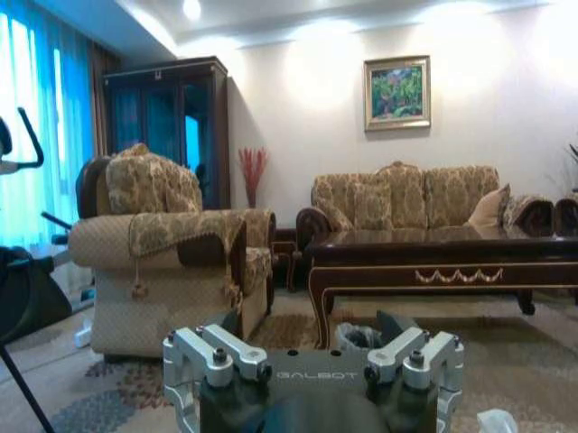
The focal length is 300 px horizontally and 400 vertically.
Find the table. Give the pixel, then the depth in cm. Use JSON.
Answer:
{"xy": [443, 261], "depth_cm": 162.6}

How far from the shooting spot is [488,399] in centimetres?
129.6

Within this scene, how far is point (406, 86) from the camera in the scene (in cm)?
355.9

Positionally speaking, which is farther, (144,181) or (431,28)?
(431,28)

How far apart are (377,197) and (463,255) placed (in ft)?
5.394

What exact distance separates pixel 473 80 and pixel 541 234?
225.1 centimetres

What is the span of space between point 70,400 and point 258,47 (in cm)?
345.2

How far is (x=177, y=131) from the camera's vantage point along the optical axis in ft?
12.126

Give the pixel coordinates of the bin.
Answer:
(359, 336)

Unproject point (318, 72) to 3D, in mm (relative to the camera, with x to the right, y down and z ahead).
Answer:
(312, -1388, 3728)

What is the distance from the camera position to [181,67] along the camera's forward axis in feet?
11.627

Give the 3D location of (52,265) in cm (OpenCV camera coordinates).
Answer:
(-204.8, 31.3, 243.6)

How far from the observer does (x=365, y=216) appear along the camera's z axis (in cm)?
317.8

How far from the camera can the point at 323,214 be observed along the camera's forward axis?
289.3 centimetres

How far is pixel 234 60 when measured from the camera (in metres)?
3.898

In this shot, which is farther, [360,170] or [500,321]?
[360,170]

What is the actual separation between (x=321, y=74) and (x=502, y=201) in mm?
2278

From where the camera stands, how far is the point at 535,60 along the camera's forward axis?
10.953ft
